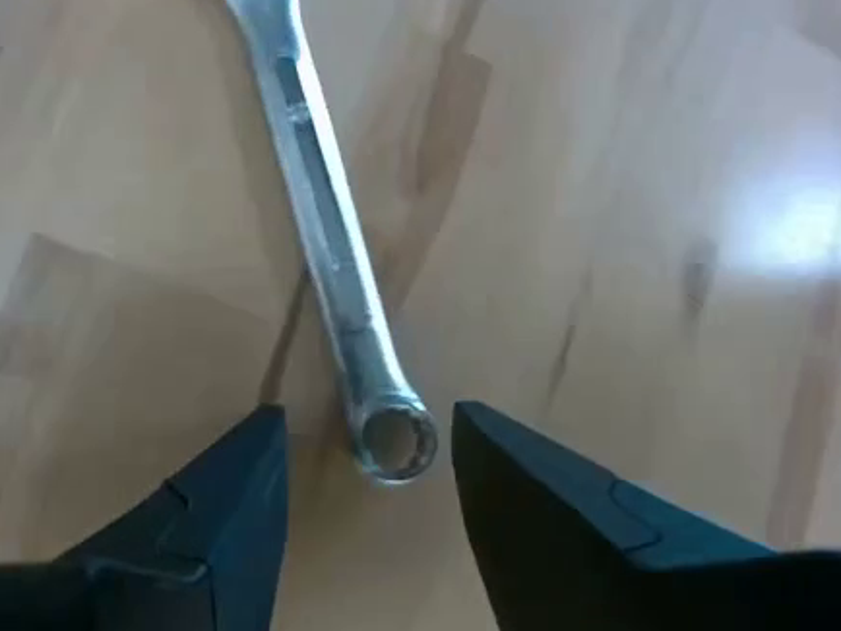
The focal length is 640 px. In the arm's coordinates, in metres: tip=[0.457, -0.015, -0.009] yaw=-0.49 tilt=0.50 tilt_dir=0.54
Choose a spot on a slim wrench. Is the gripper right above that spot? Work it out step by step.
Slim wrench: at (390, 417)
Going straight down, the gripper lands at: (382, 433)
Offset right in the picture ~ 0.002 m
Offset up in the picture ~ 0.003 m
Picture right, in the arm's axes = (cos(yaw), sin(yaw)) = (cos(-0.49), sin(-0.49)) = (0.882, -0.471)
Picture up, in the arm's axes = (-sin(yaw), cos(yaw)) = (0.471, 0.882)
Move = offset right * picture right + offset up * picture up = 0.002 * (0.882, -0.471) + 0.003 * (0.471, 0.882) = (0.003, 0.002) m
Target = tip + move = (0.457, -0.015) + (0.003, 0.002) = (0.460, -0.013) m
Length of the move = sqrt(0.003**2 + 0.002**2) = 0.004 m
Lined up (within 0.02 m)? 0.004 < 0.02, so yes
